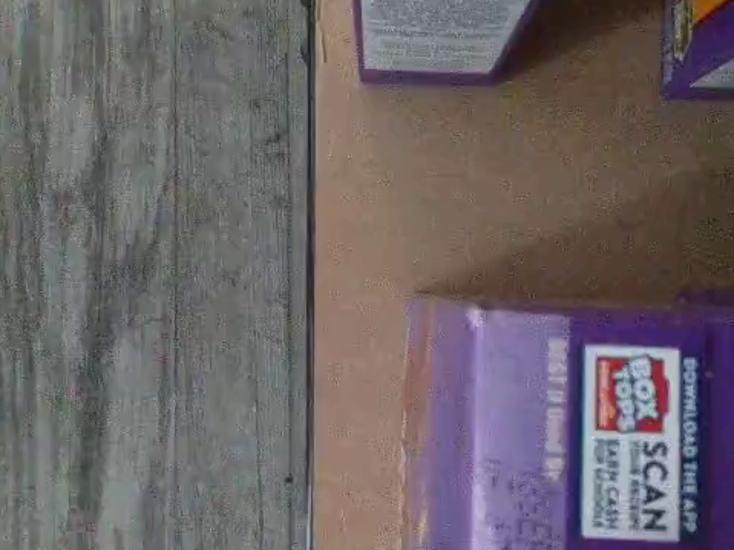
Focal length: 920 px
Point (95, 353) vs point (497, 252): how much deeper into the scene is the first?
A. 0.07m B. 0.11m C. 0.04m D. 0.18m
A
Point (206, 406) vs the bare shelf board at (524, 193): how much deeper into the scene is the first?
A. 0.07m B. 0.04m C. 0.13m D. 0.02m
A
Point (481, 120) vs point (592, 351): how much deeper into the scene is the first?
A. 0.43m B. 0.20m C. 0.10m
B
Point (11, 419) vs point (371, 365): how much deeper into the scene is the first?
A. 0.02m B. 0.01m C. 0.03m D. 0.07m
D
Taking depth into account, what's the distance between the bare shelf board at (524, 193) and point (481, 120)?
A. 0.12m B. 0.03m C. 0.23m D. 0.06m
B
Length of the straight line joining point (95, 353) and point (206, 406)?
A. 0.03m B. 0.08m C. 0.05m D. 0.14m
C
